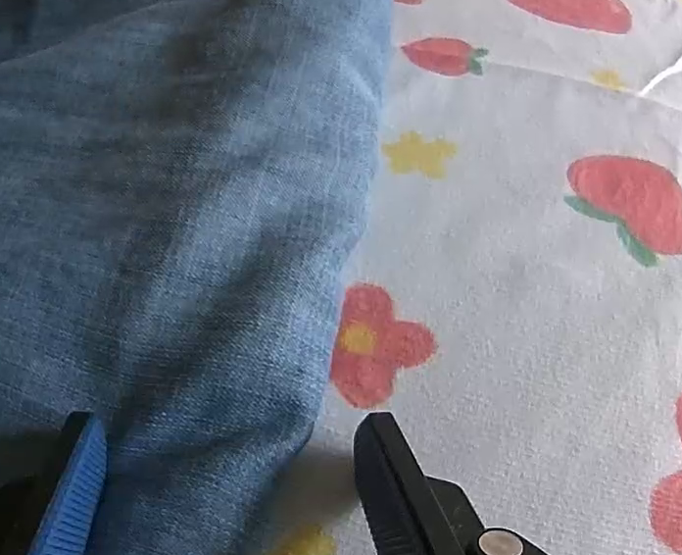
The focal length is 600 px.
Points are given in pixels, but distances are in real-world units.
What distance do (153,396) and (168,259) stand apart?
0.032m

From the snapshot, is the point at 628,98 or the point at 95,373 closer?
the point at 95,373

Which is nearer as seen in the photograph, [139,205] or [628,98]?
[139,205]

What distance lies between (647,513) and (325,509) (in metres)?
0.073

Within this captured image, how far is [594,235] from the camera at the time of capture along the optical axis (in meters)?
0.171

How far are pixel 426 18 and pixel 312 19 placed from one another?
0.120 m

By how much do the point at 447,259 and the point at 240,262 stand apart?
60mm

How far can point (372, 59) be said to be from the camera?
17.5 centimetres

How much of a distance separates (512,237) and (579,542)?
0.087 metres

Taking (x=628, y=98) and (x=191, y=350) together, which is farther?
(x=628, y=98)

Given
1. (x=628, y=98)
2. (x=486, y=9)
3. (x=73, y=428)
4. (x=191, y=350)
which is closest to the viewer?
(x=73, y=428)

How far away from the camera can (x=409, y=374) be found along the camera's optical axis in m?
0.140

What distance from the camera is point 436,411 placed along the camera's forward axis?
133mm

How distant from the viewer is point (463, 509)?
3.53 inches

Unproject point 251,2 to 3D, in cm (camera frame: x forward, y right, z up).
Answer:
(16.8, -2.5, 8.3)

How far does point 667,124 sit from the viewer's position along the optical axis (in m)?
0.212

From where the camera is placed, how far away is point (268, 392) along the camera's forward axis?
11.9 cm

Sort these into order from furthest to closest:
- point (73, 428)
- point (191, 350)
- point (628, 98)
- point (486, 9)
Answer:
point (486, 9) > point (628, 98) > point (191, 350) > point (73, 428)

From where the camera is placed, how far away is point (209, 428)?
4.54 inches

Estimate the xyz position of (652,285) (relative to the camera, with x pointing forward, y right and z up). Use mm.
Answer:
(158, 91, -2)

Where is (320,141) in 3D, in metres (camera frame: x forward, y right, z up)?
(0.151, -0.005, 0.034)

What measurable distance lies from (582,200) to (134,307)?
0.138 metres

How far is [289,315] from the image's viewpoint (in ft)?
0.417
